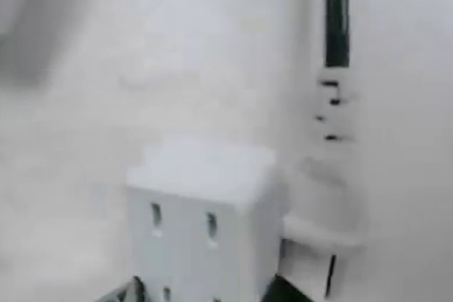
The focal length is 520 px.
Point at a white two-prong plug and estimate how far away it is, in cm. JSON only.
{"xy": [318, 213], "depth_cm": 12.0}
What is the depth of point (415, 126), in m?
0.122
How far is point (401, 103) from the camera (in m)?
0.121
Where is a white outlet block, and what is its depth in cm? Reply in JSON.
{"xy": [204, 231], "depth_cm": 11.1}
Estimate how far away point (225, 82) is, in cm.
12.3
